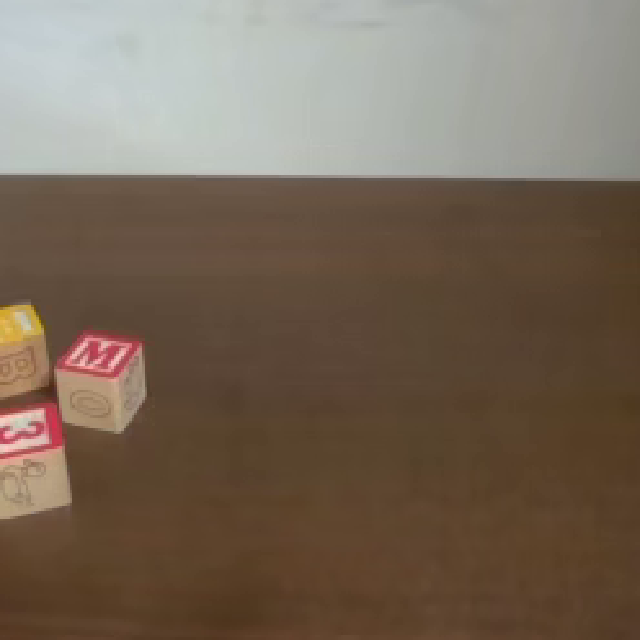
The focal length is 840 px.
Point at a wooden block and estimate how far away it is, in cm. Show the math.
Location: (99, 367)
Opposite edges: (100, 334), (100, 427)
Apparent size = 427 - 334 = 93 px
Physical size ≈ 4.2 cm
Distance = focal length · physical size / apparent size = 840 · 4.2 / 93 = 37.9 cm
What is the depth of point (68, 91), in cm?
60.1
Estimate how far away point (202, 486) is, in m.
0.346
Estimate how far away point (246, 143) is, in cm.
62.0
